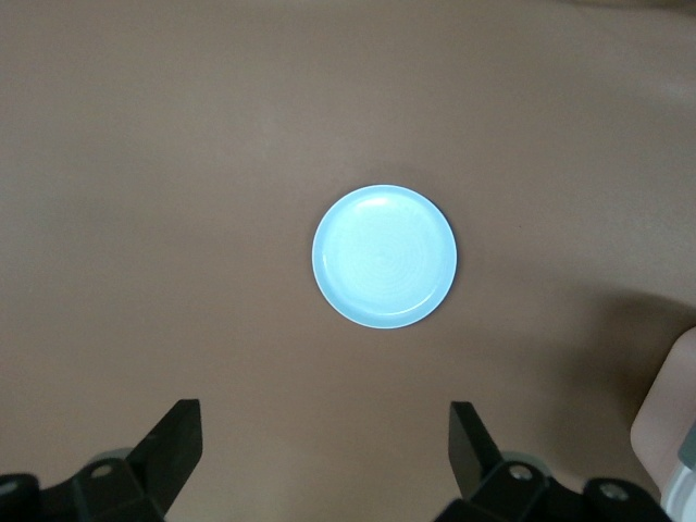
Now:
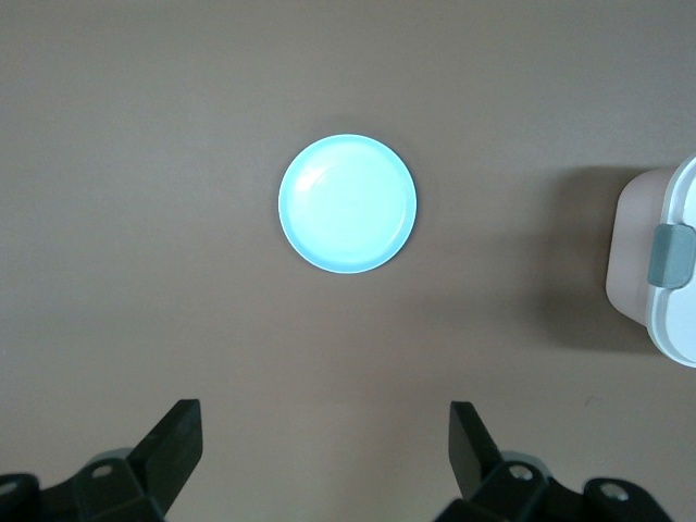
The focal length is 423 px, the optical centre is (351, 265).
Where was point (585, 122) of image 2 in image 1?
[665, 246]
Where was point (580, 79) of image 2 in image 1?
[673, 199]
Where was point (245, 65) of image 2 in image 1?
[323, 89]
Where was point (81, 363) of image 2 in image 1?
[92, 325]
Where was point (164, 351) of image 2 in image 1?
[169, 340]
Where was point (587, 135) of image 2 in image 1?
[663, 260]
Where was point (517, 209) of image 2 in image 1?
[559, 314]
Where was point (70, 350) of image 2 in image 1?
[86, 310]
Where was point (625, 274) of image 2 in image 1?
[658, 426]
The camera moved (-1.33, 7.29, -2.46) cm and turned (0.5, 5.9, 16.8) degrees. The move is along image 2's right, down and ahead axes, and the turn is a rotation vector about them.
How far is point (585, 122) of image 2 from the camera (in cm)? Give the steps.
Match in image 1: (665, 246)
Lens distortion: small
Corrected for the turn = (665, 246) rotated by (-0.5, -5.9, -16.8) degrees = (586, 173)
Parallax in y = 173 - 122 = 51 px
Pixels from centre = 173 - 265 = -92 px
Depth = (focal length * move down - pixels from centre * move ahead) / parallax = (423 * 7.29 - (-92) * (-2.46)) / 51 = (3083.67 - 226.32) / 51 = 2857.35 / 51 = 56.0 cm
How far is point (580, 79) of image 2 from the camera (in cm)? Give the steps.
Match in image 1: (673, 199)
Lens distortion: small
Corrected for the turn = (673, 199) rotated by (-0.5, -5.9, -16.8) degrees = (580, 129)
Parallax in y = 129 - 79 = 50 px
Pixels from centre = 129 - 265 = -136 px
Depth = (focal length * move down - pixels from centre * move ahead) / parallax = (423 * 7.29 - (-136) * (-2.46)) / 50 = (3083.67 - 334.56) / 50 = 2749.11 / 50 = 55.0 cm
